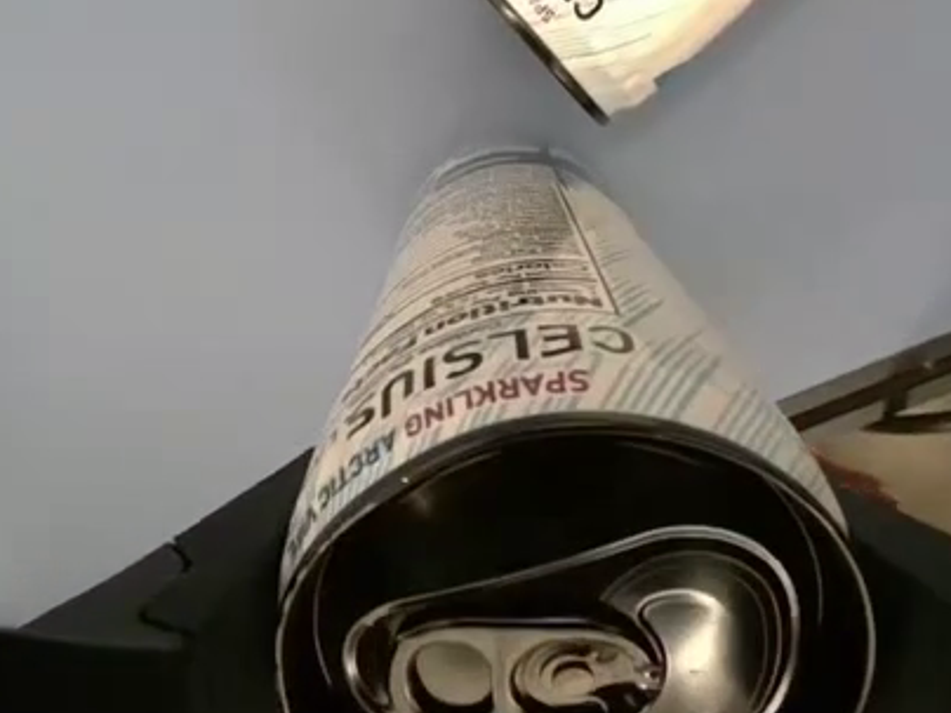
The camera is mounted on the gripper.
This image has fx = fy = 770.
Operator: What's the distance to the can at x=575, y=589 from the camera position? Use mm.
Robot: 73
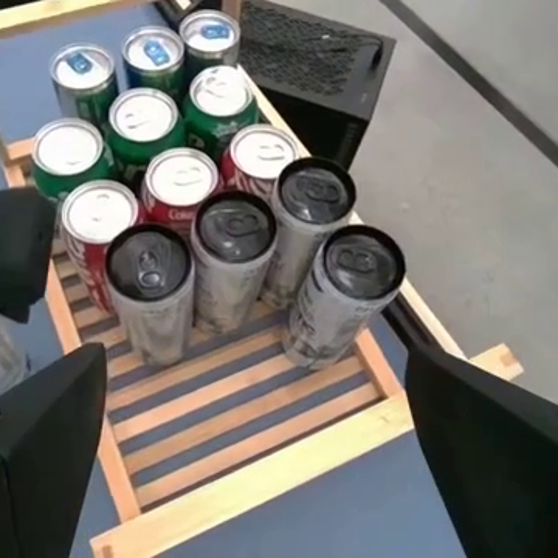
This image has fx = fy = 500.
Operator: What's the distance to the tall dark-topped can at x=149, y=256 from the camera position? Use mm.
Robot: 314
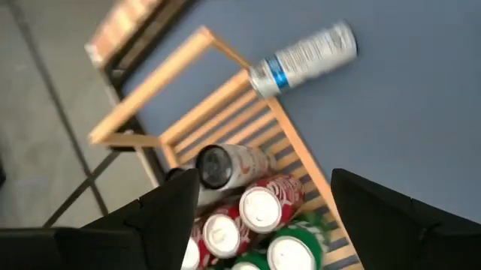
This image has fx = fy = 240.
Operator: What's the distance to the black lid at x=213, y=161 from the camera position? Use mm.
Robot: 287
